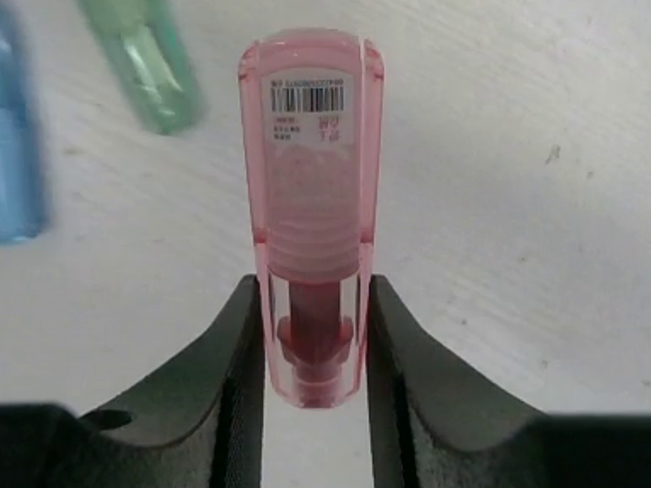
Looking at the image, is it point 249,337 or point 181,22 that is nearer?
point 249,337

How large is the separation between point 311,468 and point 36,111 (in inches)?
7.04

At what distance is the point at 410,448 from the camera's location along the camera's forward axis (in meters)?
0.081

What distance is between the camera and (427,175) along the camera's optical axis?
0.251 metres

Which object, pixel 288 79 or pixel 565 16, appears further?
pixel 565 16

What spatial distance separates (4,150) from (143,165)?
5.1 centimetres

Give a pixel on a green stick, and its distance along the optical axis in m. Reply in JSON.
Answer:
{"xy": [121, 2], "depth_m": 0.244}

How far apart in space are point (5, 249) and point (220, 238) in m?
0.087

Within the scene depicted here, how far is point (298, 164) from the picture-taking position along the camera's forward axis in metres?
0.124

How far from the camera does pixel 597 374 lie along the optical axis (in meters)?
0.264

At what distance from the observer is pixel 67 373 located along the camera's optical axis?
27.7cm

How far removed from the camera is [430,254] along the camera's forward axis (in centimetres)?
25.8

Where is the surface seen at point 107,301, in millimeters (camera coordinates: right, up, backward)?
(-87, -23, -270)

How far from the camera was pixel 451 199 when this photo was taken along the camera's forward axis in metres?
0.253

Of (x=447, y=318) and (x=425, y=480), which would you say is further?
(x=447, y=318)

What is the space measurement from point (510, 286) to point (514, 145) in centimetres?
5.4

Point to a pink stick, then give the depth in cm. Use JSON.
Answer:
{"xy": [311, 160], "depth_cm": 12.4}

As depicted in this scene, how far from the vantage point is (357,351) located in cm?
15.5

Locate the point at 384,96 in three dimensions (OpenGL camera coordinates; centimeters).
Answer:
(2.2, 5.5, -24.6)
